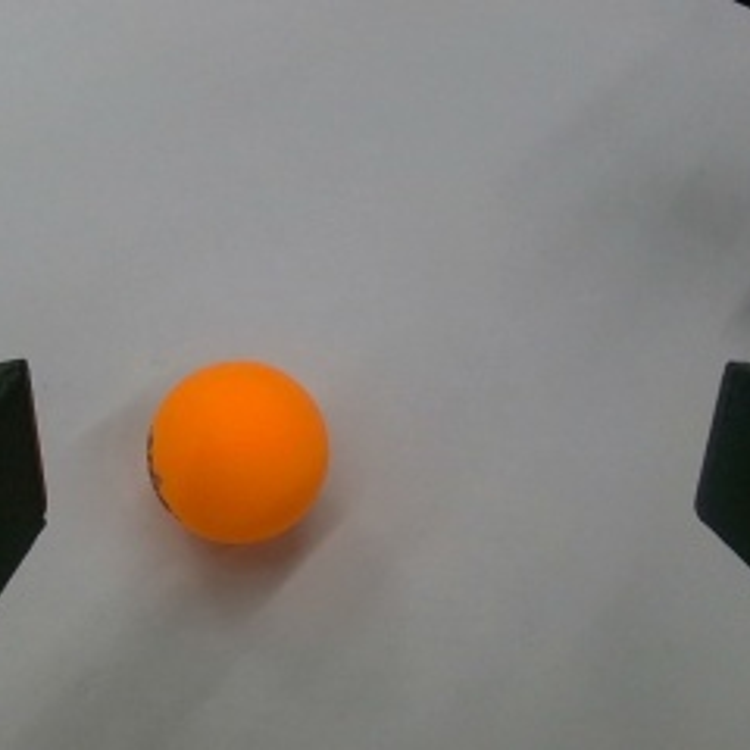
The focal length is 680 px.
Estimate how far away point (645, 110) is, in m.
0.300
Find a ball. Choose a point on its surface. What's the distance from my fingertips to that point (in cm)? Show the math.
Where the fingertips would meet: at (357, 387), depth ≈ 11.2 cm
Ball: at (239, 454), depth ≈ 13.9 cm
Ahead = object depth − fingertip depth = 13.9 − 11.2 = 2.7 cm
Right of the fingertips ≈ -2.2 cm
Down from the fingertips ≈ 1.4 cm
Straight-line distance = √(ahead² + right² + down²) = √(2.7² + (-2.2)² + 1.4²) = 3.8 cm
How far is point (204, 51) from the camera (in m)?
0.273
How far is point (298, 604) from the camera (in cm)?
15.6
